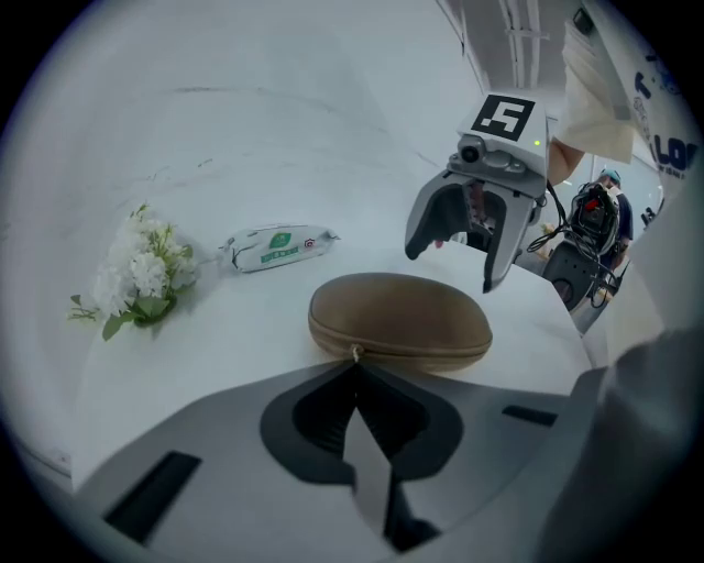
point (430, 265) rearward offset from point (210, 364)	8.7 in
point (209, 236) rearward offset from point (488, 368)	4.5 in
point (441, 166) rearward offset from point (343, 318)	23.0 in
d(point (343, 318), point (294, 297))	4.1 in
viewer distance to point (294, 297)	7.8 in
